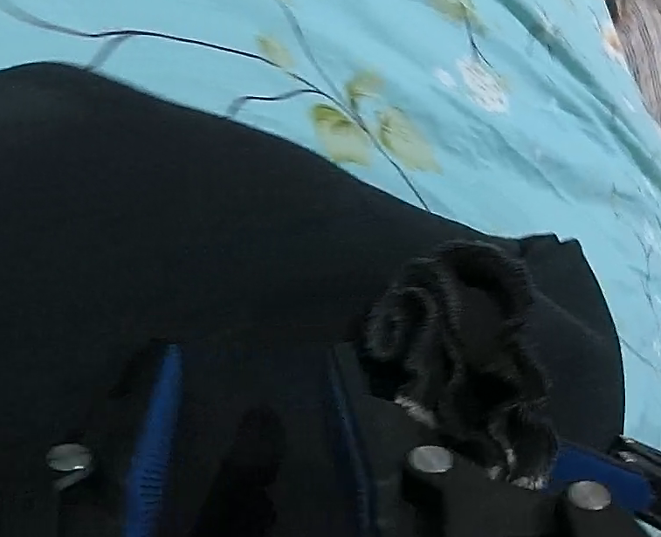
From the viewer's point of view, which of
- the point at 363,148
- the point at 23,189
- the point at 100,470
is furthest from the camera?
the point at 363,148

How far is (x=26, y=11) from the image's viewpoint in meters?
0.14

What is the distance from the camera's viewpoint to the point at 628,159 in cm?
49.7

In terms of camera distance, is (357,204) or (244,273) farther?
(357,204)

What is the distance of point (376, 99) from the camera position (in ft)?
0.82

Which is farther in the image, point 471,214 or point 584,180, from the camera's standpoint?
point 584,180

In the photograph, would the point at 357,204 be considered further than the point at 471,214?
No

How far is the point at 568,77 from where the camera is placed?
17.72 inches

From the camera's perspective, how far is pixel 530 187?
320 mm

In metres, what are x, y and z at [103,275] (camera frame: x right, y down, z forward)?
(-0.052, 0.002, 0.117)

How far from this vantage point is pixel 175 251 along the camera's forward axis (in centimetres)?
13.0

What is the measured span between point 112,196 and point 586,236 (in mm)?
323

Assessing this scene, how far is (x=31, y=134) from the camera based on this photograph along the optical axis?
0.373 feet

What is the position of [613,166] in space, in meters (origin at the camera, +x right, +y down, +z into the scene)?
(0.279, -0.091, 0.467)

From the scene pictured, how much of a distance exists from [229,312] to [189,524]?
0.180 ft

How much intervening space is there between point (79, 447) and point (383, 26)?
0.28 meters

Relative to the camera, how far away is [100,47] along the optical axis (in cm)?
15.9

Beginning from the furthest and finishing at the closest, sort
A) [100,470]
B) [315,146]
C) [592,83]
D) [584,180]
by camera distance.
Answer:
[592,83] → [584,180] → [315,146] → [100,470]

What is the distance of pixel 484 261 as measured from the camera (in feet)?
0.51

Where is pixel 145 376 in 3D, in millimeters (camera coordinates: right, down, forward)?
(-34, 21, 96)

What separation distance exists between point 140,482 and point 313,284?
0.09 m

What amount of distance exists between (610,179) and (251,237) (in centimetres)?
36.1

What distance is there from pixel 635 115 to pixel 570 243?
1.427 ft
